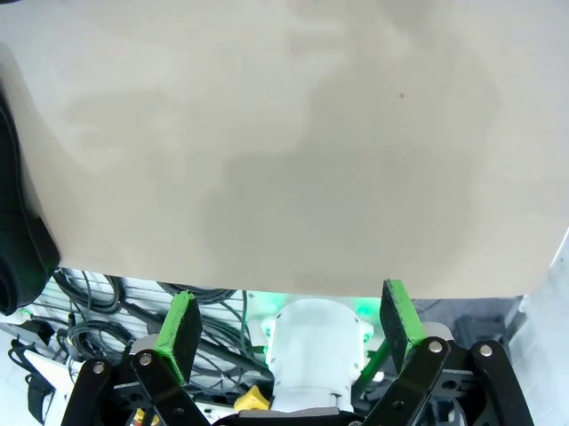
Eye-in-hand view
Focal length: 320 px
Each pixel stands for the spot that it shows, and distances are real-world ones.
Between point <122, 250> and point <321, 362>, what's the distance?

They're about 29.3cm apart.

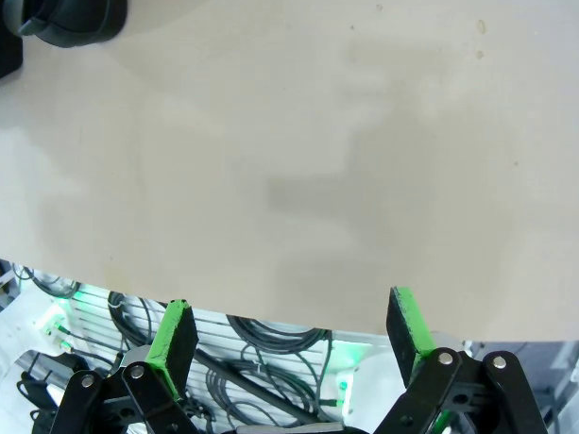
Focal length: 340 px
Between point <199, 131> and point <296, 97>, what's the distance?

They're about 9.0cm apart.

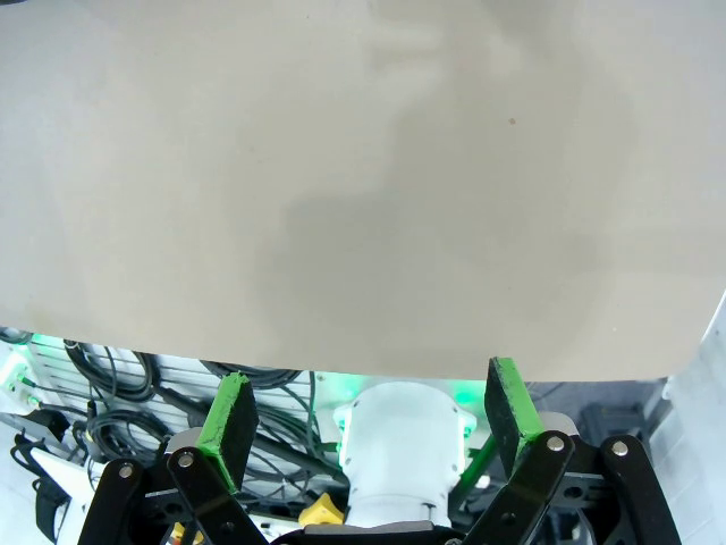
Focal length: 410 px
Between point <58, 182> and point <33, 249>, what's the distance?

They're about 8.8cm apart.

